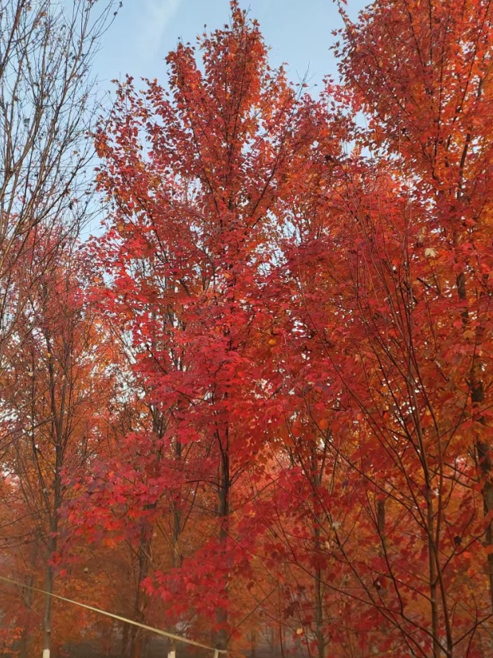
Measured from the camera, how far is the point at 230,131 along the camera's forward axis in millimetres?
6326

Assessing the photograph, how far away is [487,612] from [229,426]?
13.0 ft

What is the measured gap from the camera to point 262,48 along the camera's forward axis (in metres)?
6.41

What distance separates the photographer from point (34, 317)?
4765 mm

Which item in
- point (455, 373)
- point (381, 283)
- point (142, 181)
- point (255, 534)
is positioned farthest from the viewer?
point (142, 181)

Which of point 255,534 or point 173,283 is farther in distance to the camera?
point 173,283

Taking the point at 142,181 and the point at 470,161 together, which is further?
the point at 142,181

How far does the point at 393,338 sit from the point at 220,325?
7.13 feet

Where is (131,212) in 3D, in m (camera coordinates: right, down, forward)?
(-1.47, -1.48, 6.31)

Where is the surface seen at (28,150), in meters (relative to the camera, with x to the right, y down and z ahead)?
(-1.72, -1.40, 3.90)

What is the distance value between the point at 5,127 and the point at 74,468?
24.9 feet

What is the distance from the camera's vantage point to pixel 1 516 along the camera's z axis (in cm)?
1712

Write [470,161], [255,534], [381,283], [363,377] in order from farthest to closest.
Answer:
[470,161] → [255,534] → [363,377] → [381,283]

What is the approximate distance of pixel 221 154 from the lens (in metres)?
6.21

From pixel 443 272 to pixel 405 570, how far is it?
2.44 m

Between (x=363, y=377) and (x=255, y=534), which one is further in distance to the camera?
(x=255, y=534)

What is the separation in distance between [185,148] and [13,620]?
1436 cm

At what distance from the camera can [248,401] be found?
15.2ft

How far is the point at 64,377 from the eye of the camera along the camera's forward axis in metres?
9.84

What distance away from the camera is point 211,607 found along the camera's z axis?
14.4 ft

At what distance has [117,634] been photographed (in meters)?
24.6

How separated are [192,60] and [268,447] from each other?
16.4 ft

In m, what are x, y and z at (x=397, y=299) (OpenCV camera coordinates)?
(0.75, -0.15, 2.49)
